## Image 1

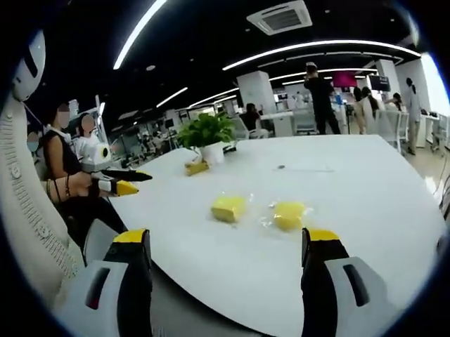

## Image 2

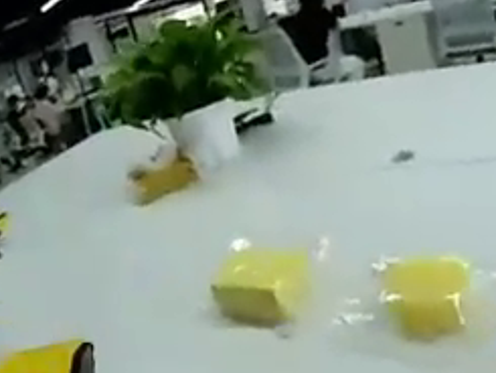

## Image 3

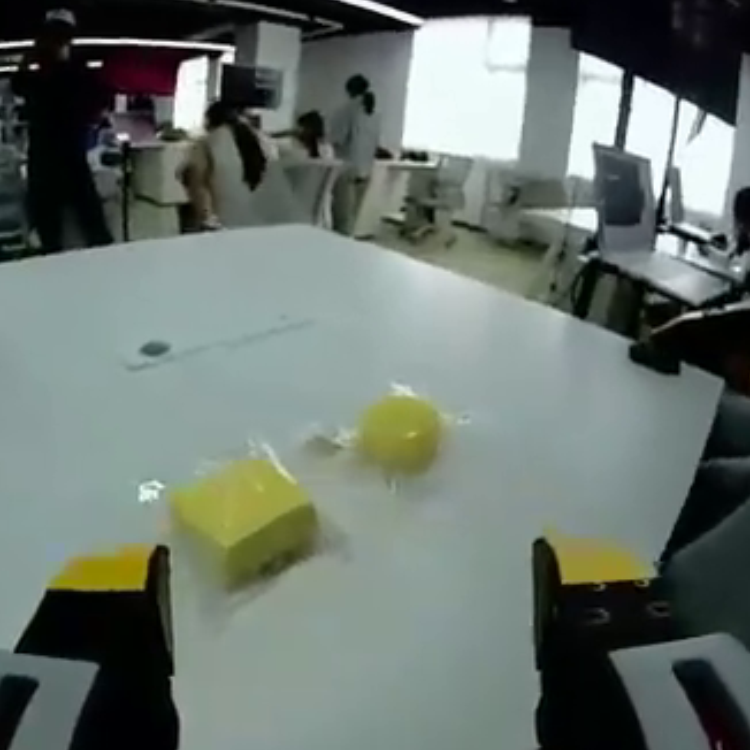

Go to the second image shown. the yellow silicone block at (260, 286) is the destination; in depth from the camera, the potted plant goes closer
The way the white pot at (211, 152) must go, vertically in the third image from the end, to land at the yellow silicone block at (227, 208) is down.
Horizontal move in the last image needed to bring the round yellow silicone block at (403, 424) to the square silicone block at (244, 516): left.
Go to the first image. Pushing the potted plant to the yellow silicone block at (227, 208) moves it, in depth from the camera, closer
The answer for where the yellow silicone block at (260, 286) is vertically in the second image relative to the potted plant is down.
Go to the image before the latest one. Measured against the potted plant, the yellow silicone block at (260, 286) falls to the right in the image.
